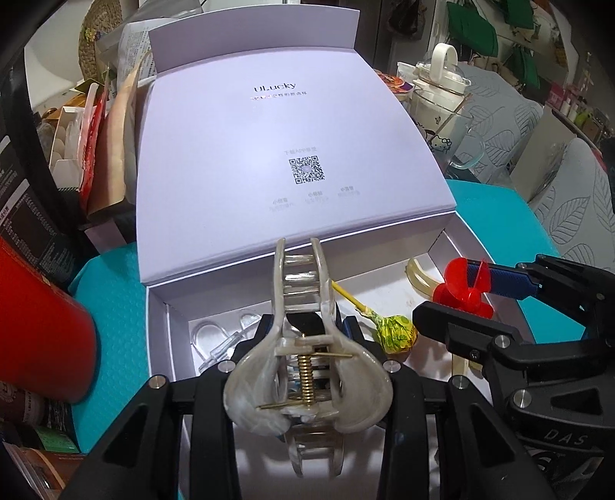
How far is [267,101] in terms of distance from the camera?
0.148 metres

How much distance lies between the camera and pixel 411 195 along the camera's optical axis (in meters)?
0.146

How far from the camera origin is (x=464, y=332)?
8.0 centimetres

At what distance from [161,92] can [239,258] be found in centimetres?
17.7

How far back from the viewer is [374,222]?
0.451ft

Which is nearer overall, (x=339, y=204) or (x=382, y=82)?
(x=339, y=204)

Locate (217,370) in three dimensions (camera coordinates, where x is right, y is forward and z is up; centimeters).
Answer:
(-3.2, 7.5, -4.0)

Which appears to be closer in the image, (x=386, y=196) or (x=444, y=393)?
(x=444, y=393)

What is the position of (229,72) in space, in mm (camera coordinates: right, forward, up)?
(-69, 153, 167)

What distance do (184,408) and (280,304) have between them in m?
0.056

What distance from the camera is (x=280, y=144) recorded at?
0.457 feet

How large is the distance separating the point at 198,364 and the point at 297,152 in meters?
0.155

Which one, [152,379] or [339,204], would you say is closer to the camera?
[152,379]

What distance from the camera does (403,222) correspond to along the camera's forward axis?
0.143 meters

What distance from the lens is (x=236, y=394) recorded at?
0.063m

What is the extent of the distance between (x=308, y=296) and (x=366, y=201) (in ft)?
0.245

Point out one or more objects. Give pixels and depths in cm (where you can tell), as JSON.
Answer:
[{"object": "clear clip", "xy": [215, 339]}, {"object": "open lilac box", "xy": [158, 331], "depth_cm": 10.8}, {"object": "yellow lollipop", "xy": [394, 331], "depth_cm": 13.8}]

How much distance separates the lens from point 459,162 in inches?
10.70
